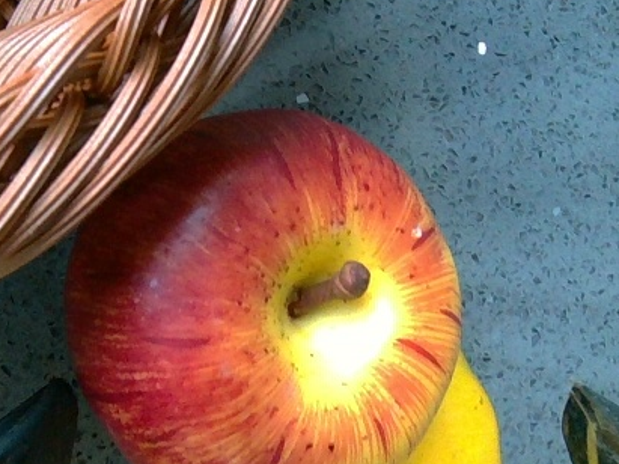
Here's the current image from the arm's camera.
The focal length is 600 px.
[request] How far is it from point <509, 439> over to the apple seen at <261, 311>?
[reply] 13.2 centimeters
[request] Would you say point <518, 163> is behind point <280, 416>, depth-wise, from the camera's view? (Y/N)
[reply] Y
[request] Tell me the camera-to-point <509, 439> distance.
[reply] 18.8 centimeters
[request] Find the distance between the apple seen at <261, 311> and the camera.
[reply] 8.8 centimeters
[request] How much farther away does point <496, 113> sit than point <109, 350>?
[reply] 9.9 centimeters
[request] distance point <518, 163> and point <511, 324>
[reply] 4.9 centimeters
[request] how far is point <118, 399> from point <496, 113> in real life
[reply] 14.2 centimeters
